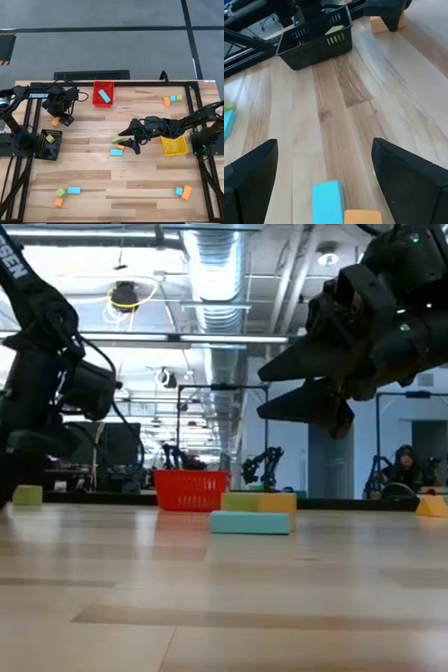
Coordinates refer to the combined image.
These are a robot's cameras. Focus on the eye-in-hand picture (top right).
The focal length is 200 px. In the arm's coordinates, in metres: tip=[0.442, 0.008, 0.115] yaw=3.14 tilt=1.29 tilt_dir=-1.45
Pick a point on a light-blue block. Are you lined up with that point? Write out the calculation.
Light-blue block: pixel (327, 199)
Going straight down, the gripper lands at: (363, 214)
Error right in the image ≈ -0.032 m
Error up in the image ≈ 0.027 m
Image right, in the arm's axes = (cos(yaw), sin(yaw)) = (cos(3.14), sin(3.14)) = (-1.000, 0.002)
Image up, in the arm's axes = (-sin(yaw), cos(yaw)) = (-0.002, -1.000)
Move = error right * image right + error up * image up = -0.032 * (-1.000, 0.002) + 0.027 * (-0.002, -1.000) = (0.032, -0.027) m
New position = tip + move = (0.442, 0.008) + (0.032, -0.027) = (0.474, -0.019) m
Distance to move = sqrt(0.032^2 + (-0.027)^2) = 0.042 m
Lined up (within 0.02 m)? 0.042 >= 0.02, so no
